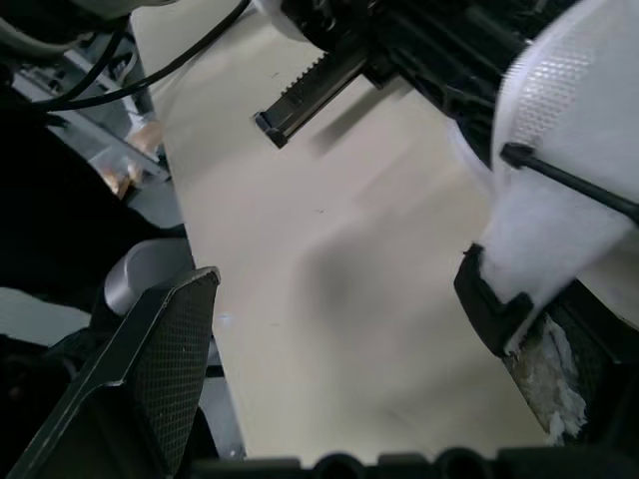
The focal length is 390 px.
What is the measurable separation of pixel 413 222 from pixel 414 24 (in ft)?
0.203

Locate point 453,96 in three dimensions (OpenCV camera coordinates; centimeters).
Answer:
(3.1, -3.5, 9.3)

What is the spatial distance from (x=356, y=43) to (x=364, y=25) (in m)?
0.015

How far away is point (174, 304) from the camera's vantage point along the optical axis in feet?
0.253

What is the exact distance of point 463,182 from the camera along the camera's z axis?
0.132 m

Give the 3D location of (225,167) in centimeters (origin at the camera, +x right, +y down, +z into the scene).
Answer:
(-5.0, -3.8, 19.9)

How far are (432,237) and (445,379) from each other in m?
0.045

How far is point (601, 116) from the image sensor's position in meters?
0.061

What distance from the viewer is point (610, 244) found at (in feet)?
0.215

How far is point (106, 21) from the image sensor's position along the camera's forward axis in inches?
7.76

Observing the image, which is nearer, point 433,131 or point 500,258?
point 500,258

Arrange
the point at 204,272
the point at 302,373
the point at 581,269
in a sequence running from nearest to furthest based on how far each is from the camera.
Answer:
the point at 581,269, the point at 204,272, the point at 302,373

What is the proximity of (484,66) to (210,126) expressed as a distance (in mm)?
171

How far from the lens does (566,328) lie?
67 millimetres

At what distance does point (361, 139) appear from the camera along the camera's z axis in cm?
16.2

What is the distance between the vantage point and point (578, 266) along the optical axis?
0.068m

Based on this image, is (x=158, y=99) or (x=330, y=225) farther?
(x=158, y=99)

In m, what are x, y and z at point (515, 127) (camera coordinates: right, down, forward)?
(0.036, -0.021, 0.071)

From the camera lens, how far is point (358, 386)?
121mm

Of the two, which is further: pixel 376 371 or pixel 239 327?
pixel 239 327

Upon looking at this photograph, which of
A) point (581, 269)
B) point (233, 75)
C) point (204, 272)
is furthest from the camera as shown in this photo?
point (233, 75)

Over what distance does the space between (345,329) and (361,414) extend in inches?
1.05
